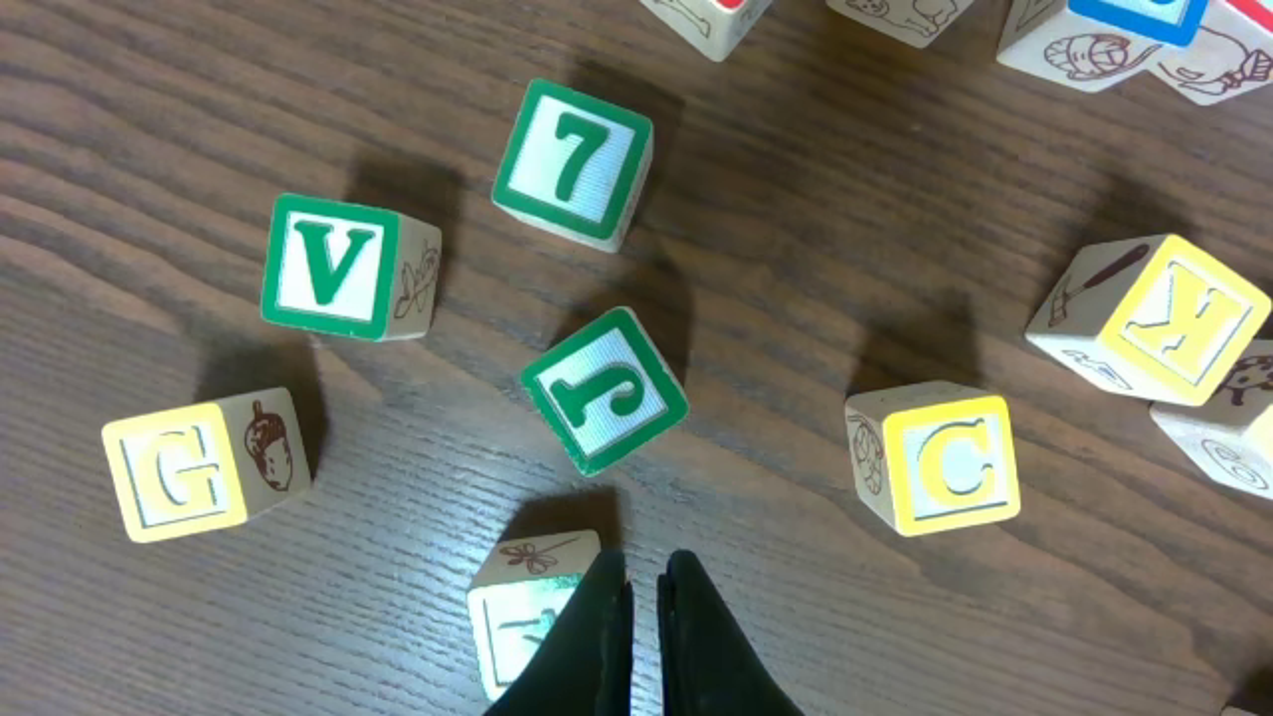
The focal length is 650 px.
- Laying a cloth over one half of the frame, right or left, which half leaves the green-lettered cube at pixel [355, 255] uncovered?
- right
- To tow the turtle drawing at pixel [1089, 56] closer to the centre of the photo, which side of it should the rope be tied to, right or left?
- left
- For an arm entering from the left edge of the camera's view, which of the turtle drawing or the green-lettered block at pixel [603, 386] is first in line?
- the green-lettered block
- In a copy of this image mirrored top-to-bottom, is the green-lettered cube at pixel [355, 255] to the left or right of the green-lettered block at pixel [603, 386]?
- left
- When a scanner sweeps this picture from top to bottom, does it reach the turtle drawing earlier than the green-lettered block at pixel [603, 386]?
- yes
